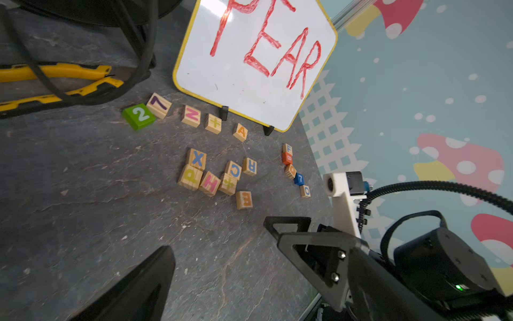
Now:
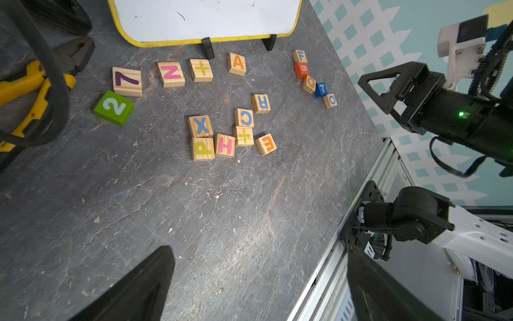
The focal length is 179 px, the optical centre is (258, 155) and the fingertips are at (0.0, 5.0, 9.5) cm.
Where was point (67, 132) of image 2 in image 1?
[92, 114]
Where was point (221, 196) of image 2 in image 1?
[187, 227]
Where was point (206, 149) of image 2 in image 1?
[193, 178]
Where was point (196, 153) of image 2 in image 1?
[184, 176]
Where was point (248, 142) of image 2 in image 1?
[230, 189]
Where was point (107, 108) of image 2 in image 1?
[134, 113]
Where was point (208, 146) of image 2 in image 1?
[196, 176]
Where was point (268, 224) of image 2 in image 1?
[222, 282]
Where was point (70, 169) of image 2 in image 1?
[74, 140]
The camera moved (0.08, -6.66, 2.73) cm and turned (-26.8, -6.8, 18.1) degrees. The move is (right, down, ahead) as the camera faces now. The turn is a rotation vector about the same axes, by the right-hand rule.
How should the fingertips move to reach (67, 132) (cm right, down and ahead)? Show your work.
In image 1: (92, 114)
Lens distortion: small
Without the rotation = (92, 114) rotated by (26.8, 6.8, -18.1) degrees = (88, 80)
Shift in y = 80 - 132 = -52 px
Pixels from centre = 80 - 155 = -75 px
Depth = (focal length × move down - pixels from centre × move ahead) / shift = (179 × (-6.66) - (-75) × 2.73) / (-52) = (-1192.14 - (-204.75)) / (-52) = -987.39 / (-52) = 19.0 cm
Right of the camera = (x - centre x) × depth / focal length = (67 - 258) × 19.0 / 179 = -20.3 cm
Down from the camera = (y - centre y) × depth / focal length = (132 - 155) × 19.0 / 179 = -2.4 cm
Offset = (right, down, depth) - fingertips = (-20.3, -2.4, 19.0) - (0.0, 5.0, 9.5) = (-20.3, -7.4, 9.5) cm
Would closing now pinch that exact spot? no
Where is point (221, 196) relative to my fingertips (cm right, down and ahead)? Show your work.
In image 1: (187, 227)
Lens distortion: small
Without the rotation = (187, 227) rotated by (26.8, 6.8, -18.1) degrees = (226, 153)
Shift in y = 153 - 196 = -43 px
Pixels from centre = 153 - 155 = -2 px
Depth = (focal length × move down - pixels from centre × move ahead) / shift = (179 × (-6.66) - (-2) × 2.73) / (-43) = (-1192.14 - (-5.46)) / (-43) = -1186.68 / (-43) = 27.6 cm
Right of the camera ≈ -5.8 cm
Down from the camera ≈ 5.8 cm
Offset = (right, down, depth) - fingertips = (-5.8, 5.8, 27.6) - (0.0, 5.0, 9.5) = (-5.8, 0.8, 18.1) cm
Would closing now pinch that exact spot? no
